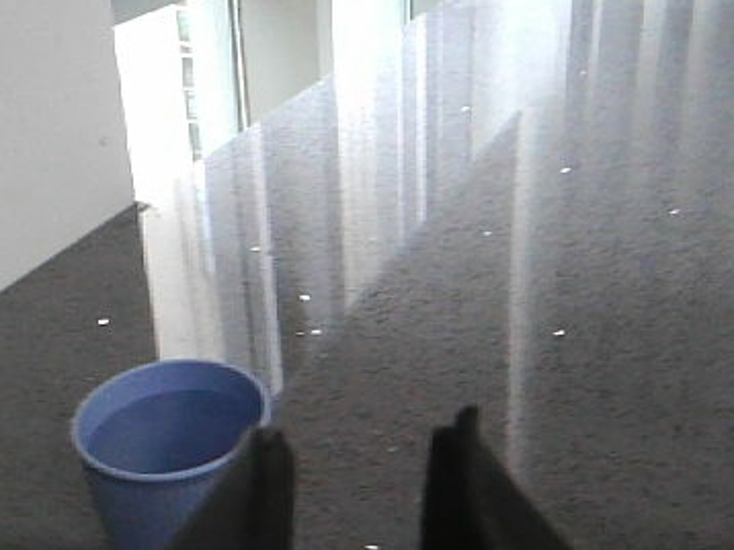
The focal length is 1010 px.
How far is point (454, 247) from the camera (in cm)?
79.9
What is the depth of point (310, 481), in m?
0.550
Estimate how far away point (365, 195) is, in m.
0.891
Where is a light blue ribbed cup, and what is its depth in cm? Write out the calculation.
Pixel: (158, 434)
Opposite edges: (96, 505), (218, 361)
Apparent size = sqrt((218 - 96)**2 + (505 - 361)**2) = 189 px
Actual size ~ 8.2 cm
Distance from the camera = focal length * actual size / apparent size = 1010 * 8.2 / 189 = 43.8 cm
